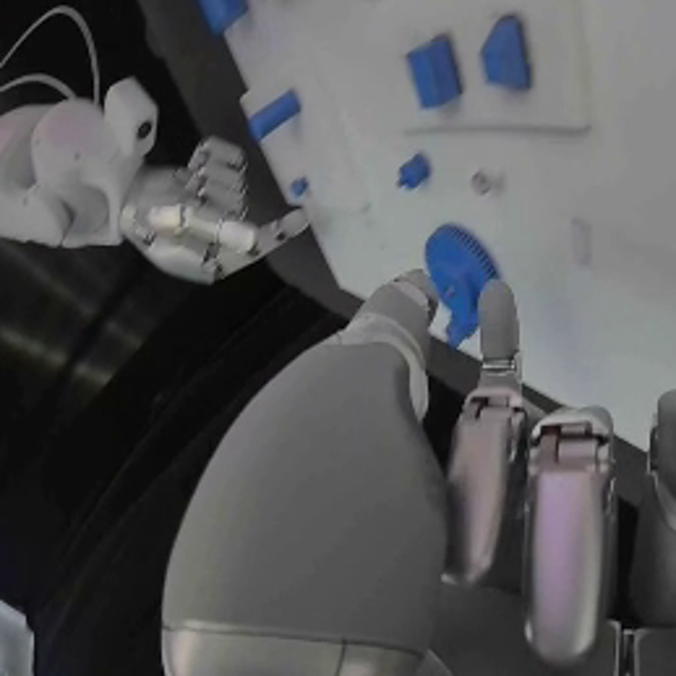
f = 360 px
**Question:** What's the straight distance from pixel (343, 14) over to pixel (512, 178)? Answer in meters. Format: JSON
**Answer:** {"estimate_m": 0.126}

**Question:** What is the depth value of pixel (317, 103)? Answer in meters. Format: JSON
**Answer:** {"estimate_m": 0.232}

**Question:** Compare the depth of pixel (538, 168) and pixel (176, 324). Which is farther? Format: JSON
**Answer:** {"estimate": "pixel (176, 324)"}

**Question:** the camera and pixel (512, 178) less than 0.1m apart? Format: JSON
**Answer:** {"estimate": false}

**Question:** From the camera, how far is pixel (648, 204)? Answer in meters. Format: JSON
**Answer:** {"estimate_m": 0.096}

